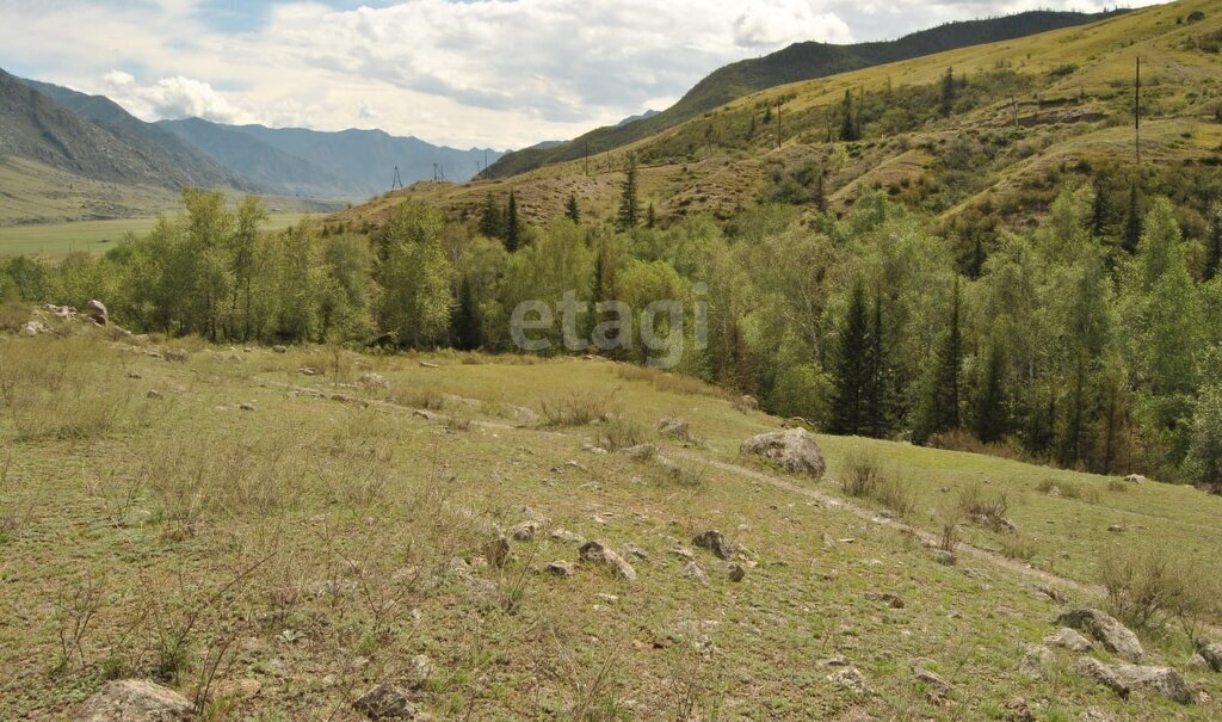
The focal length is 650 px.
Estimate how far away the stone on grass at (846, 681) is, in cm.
567.6
